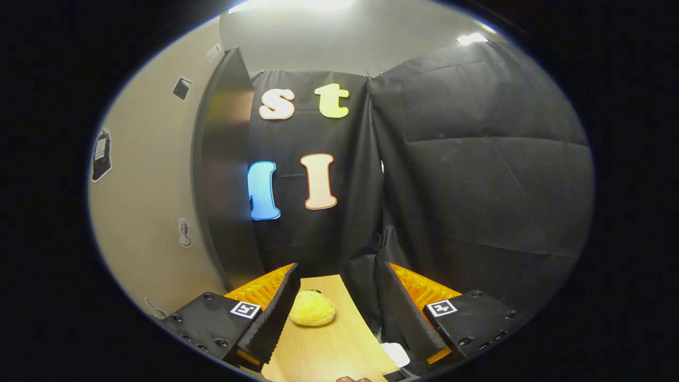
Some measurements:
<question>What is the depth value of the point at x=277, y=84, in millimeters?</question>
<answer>723</answer>
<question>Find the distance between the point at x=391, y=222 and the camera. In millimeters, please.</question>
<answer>805</answer>
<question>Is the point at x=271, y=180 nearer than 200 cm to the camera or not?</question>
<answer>Yes</answer>
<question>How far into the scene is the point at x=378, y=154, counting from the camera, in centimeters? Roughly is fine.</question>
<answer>84</answer>
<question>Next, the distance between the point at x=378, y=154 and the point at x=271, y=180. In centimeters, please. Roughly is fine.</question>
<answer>56</answer>
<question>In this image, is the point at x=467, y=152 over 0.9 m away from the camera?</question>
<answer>No</answer>
